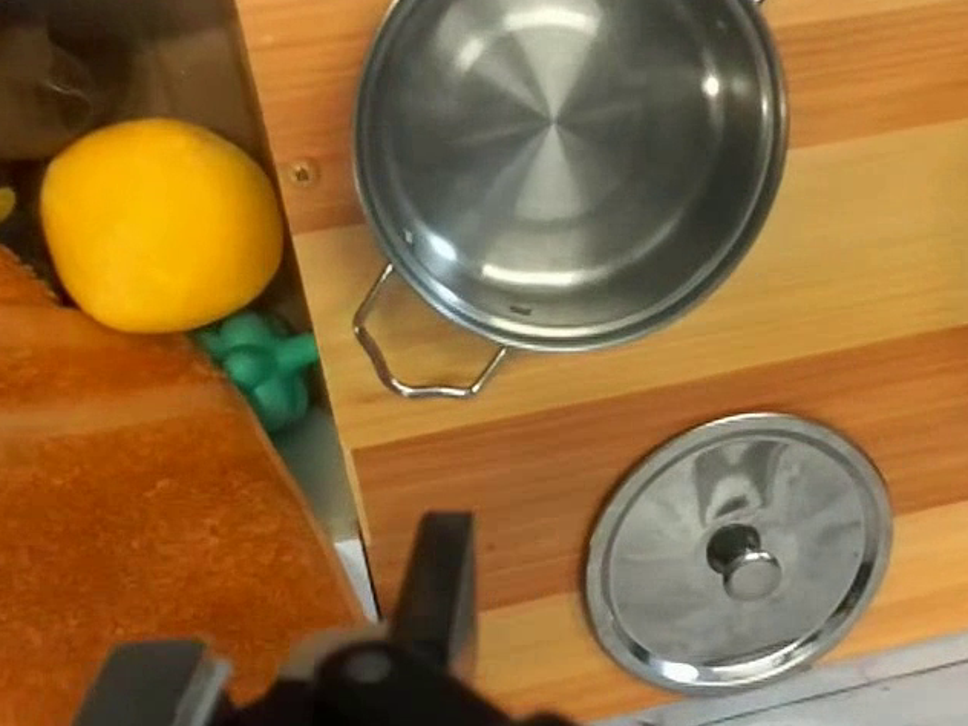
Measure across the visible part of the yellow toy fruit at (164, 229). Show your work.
True span: about 5.9 cm
Edges: (129, 121), (198, 329)
Span in the image = sqrt((198 - 129)^2 + (329 - 121)^2) = 219 px
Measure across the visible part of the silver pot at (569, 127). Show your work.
True span: about 10.0 cm
Edges: (354, 135), (786, 142)
Span in the image = sqrt((786 - 354)^2 + (142 - 135)^2) = 432 px
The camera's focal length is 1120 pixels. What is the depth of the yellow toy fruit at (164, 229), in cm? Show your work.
Depth = focal length * true span / span in the image = 1120 * 5.9 / 219 = 30.2 cm
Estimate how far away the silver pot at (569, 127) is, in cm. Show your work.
Depth = focal length * true span / span in the image = 1120 * 10.0 / 432 = 25.9 cm
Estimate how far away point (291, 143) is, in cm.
27.2
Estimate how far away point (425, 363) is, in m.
0.30
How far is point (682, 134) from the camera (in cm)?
27.1
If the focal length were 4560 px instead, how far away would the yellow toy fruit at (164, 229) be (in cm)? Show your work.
Depth = focal length * true span / span in the image = 4560 * 5.9 / 219 = 122.8 cm
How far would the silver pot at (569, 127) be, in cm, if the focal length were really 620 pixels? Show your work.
Depth = focal length * true span / span in the image = 620 * 10.0 / 432 = 14.4 cm
